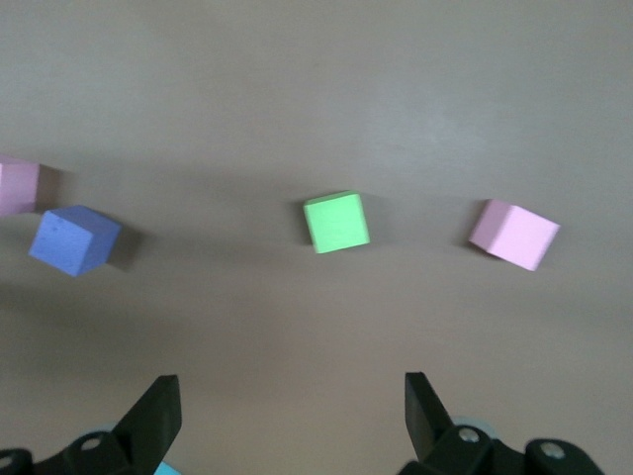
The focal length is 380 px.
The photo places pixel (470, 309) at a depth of 51.3 cm.
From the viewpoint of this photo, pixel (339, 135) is 46.8 cm away.
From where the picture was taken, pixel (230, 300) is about 52.0 cm away.
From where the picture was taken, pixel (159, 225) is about 50.0 cm away.
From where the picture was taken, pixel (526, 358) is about 52.7 cm away.
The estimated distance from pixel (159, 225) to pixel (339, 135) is 26.0 cm.
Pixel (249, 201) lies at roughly 49.0 cm from the camera.
